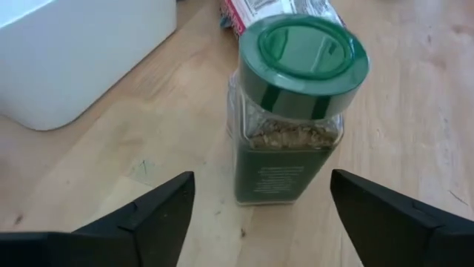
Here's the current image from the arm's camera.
1. From where this photo was taken, how far away is the small spice jar at [304, 70]? Reply in plain English.
Depth: 7.6 centimeters.
2. How much do I need to move up or down, in my own frame, to center the gripper on the small spice jar at [304, 70]? Reply in plain English.
Go 4.9 centimeters up.
3. Sideways adjustment for the small spice jar at [304, 70]? Reply in plain English.
1.1 centimeters to the right.
